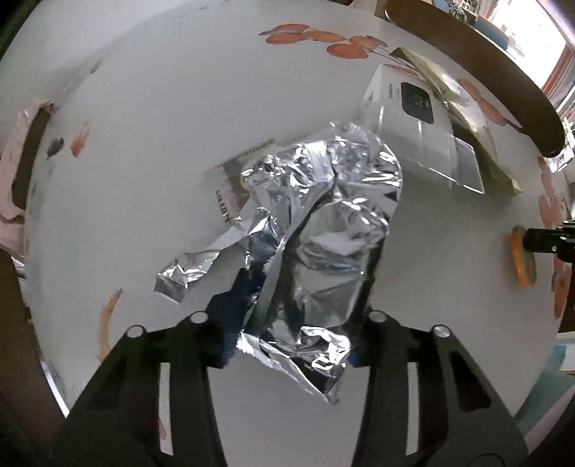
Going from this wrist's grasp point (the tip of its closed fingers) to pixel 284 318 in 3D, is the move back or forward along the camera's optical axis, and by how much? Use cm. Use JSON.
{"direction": "back", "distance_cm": 5.1}

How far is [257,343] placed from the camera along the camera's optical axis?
0.08 meters

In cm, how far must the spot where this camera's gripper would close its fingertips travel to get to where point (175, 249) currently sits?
7.7

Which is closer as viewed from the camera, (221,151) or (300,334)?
(300,334)

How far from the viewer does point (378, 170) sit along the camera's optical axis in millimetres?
90

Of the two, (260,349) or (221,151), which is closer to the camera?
(260,349)

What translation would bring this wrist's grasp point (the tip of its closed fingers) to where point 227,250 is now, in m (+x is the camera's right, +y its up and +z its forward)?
(-0.037, 0.019, 0.002)

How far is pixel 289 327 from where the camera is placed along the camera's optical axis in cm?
7.8

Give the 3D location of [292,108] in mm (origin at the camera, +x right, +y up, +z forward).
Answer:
(3, 99, 171)

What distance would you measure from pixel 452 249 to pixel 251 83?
0.23 metres

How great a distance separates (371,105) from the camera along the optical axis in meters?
0.12

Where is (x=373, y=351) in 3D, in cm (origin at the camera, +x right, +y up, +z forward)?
(2.9, -4.4, 6.4)

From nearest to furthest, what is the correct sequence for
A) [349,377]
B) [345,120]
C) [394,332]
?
[394,332]
[349,377]
[345,120]

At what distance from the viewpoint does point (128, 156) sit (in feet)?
0.54

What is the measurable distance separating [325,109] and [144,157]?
0.542 ft

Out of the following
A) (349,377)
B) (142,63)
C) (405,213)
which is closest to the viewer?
(349,377)

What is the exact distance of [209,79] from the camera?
0.641ft

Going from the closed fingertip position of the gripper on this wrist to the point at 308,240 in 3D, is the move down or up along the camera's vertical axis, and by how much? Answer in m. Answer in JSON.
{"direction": "up", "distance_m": 0.028}

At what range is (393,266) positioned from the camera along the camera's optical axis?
12.6 centimetres

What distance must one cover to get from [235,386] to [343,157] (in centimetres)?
13.9

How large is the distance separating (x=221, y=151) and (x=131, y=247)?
10.2cm

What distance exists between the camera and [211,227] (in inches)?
5.41

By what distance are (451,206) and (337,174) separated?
0.374ft

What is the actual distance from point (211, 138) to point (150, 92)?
0.497ft

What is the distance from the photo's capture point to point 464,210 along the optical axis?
13.6 centimetres

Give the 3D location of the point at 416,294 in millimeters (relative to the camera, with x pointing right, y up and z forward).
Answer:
(81, -44, 119)

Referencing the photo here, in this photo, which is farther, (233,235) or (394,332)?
(233,235)
